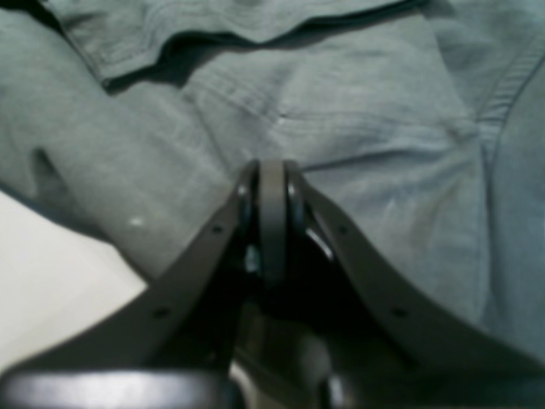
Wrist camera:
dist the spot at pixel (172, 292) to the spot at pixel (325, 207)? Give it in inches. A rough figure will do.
Straight line: 2 in.

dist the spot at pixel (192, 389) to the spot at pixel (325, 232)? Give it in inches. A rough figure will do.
Straight line: 2 in.

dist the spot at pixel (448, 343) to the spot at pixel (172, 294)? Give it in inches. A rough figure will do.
Straight line: 2 in.

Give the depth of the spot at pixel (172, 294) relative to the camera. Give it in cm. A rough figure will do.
Depth: 6 cm.

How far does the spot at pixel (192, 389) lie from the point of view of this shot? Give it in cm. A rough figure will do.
4 cm, roughly.

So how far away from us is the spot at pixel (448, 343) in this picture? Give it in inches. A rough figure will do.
2 in or so.

